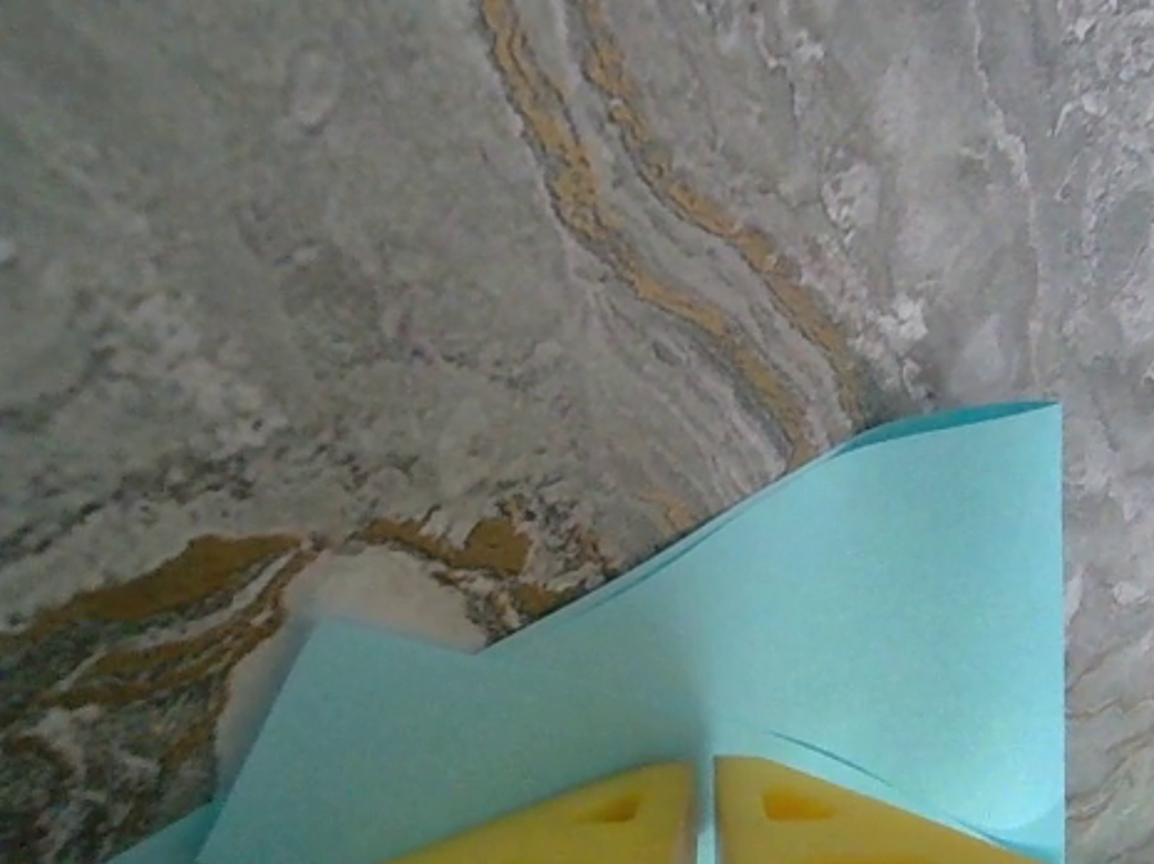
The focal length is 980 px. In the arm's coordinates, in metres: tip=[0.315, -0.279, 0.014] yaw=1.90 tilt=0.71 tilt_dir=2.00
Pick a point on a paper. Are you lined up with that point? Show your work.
Paper: at (864, 592)
Where the gripper would land if it went straight down: (684, 804)
Offset right in the image ≈ 0.023 m
Offset up in the image ≈ 0.015 m
Image right, in the arm's axes = (cos(yaw), sin(yaw)) = (cos(1.90), sin(1.90)) = (-0.323, 0.946)
Image up, in the arm's axes = (-sin(yaw), cos(yaw)) = (-0.946, -0.323)
Move = offset right × image right + offset up × image up = 0.023 × (-0.323, 0.946) + 0.015 × (-0.946, -0.323) = (-0.022, 0.017) m
Target = tip + move = (0.315, -0.279) + (-0.022, 0.017) = (0.293, -0.262) m
Distance to move = √((-0.022)² + 0.017²) = 0.028 m
Lined up (within 0.02 m)? 0.028 ≥ 0.02, so no
